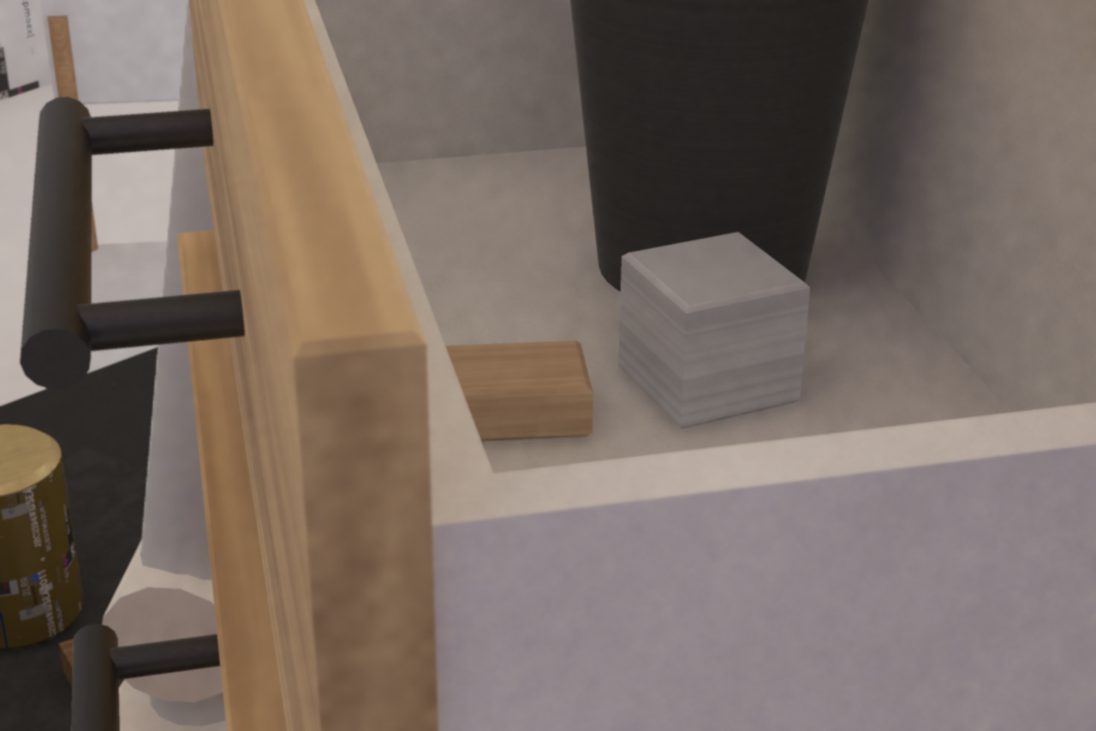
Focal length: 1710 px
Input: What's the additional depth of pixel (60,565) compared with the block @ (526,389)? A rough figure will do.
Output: 61 centimetres.
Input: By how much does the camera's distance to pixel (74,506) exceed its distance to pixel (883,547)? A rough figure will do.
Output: 92 centimetres.
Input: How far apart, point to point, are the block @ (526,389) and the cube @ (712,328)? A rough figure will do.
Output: 4 centimetres.
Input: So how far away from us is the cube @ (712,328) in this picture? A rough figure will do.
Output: 35 centimetres.
